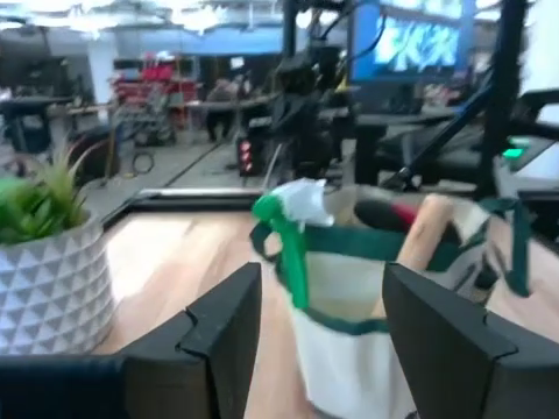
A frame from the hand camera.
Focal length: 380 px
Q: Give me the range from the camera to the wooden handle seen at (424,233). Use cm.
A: Around 24.0 cm
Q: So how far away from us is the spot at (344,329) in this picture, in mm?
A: Around 238 mm
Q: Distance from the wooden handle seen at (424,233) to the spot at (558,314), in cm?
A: Around 24.9 cm
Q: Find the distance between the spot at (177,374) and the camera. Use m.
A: Around 0.048 m
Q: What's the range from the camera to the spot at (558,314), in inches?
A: Around 14.6 in
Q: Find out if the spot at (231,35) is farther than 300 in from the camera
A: No
